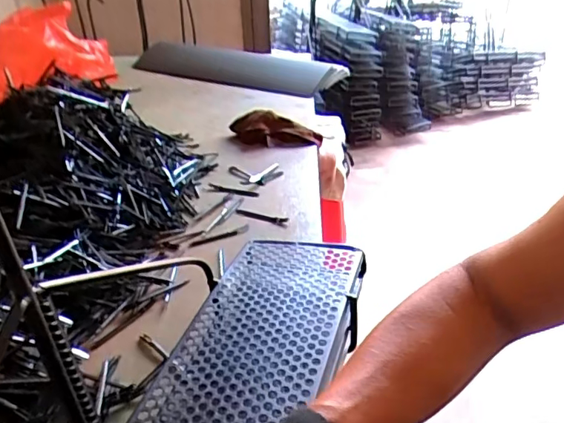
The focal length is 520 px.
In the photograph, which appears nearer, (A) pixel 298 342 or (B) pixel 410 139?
(A) pixel 298 342

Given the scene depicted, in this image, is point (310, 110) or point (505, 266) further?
point (310, 110)

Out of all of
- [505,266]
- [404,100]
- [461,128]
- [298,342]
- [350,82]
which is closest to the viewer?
[505,266]

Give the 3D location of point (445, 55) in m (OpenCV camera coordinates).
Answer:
(0.801, -0.764, 2.512)

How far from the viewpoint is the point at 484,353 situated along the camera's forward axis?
0.36 meters

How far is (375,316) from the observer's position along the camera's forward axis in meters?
2.24

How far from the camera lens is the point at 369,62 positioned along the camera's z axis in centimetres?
195.5

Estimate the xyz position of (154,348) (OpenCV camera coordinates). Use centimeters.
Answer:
(-14.3, 15.4, 58.8)

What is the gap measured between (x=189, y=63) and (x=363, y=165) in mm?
929

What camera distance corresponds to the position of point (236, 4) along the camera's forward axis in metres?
1.70

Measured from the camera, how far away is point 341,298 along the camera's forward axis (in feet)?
1.72

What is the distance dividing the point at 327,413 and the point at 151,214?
0.54 m

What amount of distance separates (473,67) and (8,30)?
216.6cm

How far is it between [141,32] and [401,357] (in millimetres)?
1770

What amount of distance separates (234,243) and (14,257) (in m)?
0.47

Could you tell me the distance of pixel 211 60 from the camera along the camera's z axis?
4.353ft

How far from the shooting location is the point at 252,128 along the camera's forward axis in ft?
3.27

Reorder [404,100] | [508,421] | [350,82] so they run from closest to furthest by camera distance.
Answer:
1. [508,421]
2. [350,82]
3. [404,100]

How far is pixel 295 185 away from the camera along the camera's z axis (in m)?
0.89

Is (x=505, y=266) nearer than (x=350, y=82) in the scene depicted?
Yes

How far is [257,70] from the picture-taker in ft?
4.38

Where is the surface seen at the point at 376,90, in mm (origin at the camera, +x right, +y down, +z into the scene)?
(381, -488, 2076)

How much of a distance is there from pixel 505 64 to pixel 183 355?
2634mm
